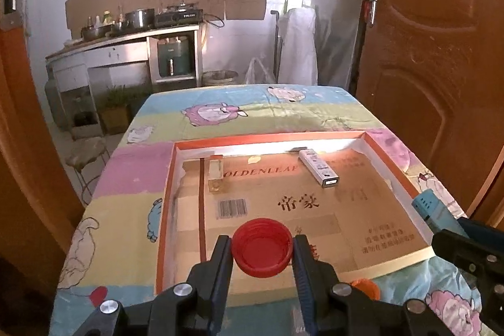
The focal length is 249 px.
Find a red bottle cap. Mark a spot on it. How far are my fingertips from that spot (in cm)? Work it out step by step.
Where the fingertips would meet: at (263, 242), depth: about 13.1 cm
Red bottle cap: at (263, 247), depth: about 11.9 cm
Ahead = object depth - fingertip depth = 11.9 - 13.1 = -1.2 cm
Right of the fingertips: about 0.0 cm
Down from the fingertips: about -0.1 cm
Straight-line distance = sqrt(ahead^2 + right^2 + down^2) = sqrt((-1.2)^2 + 0.0^2 + (-0.1)^2) = 1.2 cm
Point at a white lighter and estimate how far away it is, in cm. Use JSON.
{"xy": [318, 168], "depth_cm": 32.3}
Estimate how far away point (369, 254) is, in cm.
23.7
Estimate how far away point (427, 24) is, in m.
0.547
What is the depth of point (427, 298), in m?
0.191
